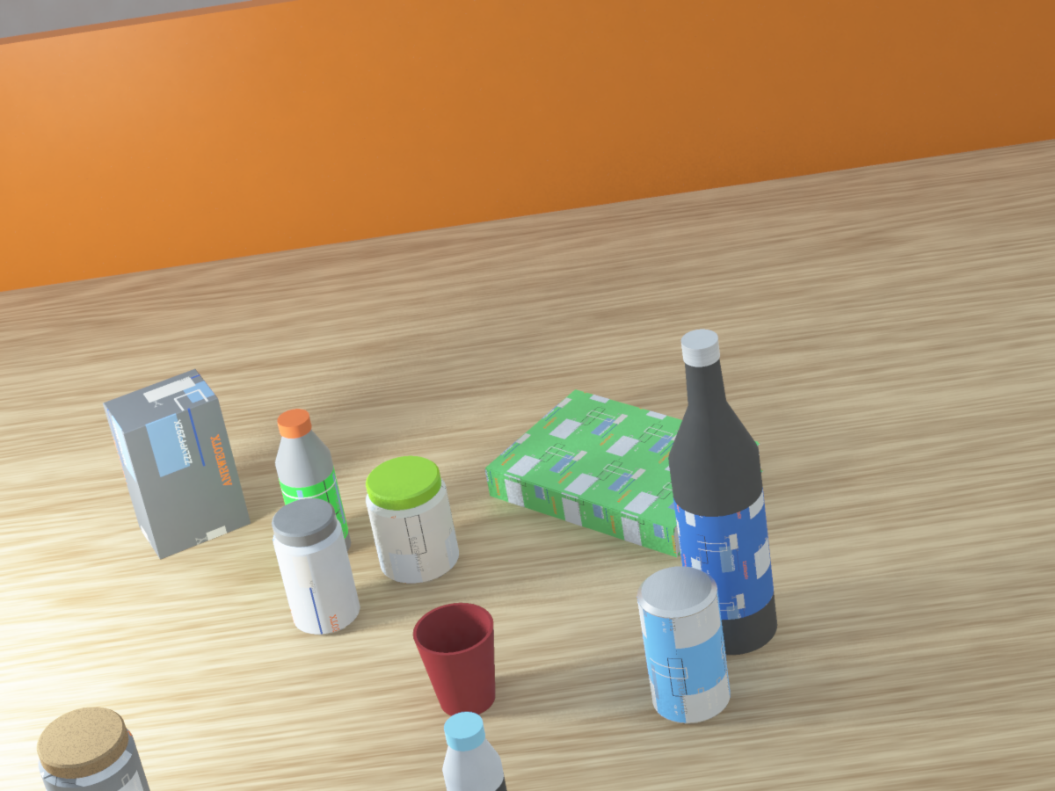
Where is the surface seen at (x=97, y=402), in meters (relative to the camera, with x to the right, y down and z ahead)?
(-0.469, 0.008, 2.461)

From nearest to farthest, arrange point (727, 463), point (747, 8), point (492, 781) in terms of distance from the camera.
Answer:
point (492, 781)
point (727, 463)
point (747, 8)

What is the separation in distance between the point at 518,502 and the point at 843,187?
0.67 metres

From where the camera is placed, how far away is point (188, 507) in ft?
7.17

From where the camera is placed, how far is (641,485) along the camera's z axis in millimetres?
2129

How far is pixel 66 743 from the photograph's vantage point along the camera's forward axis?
182.2 cm

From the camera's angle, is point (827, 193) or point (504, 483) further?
point (827, 193)

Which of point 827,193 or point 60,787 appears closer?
point 60,787

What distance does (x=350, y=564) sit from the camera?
214.8 cm

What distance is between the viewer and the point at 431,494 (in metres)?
2.06

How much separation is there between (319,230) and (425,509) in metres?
0.70

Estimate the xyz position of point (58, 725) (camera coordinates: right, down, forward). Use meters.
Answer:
(-0.382, 0.269, 1.842)

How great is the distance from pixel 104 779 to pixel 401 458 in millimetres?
445

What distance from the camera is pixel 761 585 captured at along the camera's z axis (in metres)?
1.93

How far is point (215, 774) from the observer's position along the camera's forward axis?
192.4cm

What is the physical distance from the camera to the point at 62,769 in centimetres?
180.1

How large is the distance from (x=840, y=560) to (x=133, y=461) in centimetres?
66.7
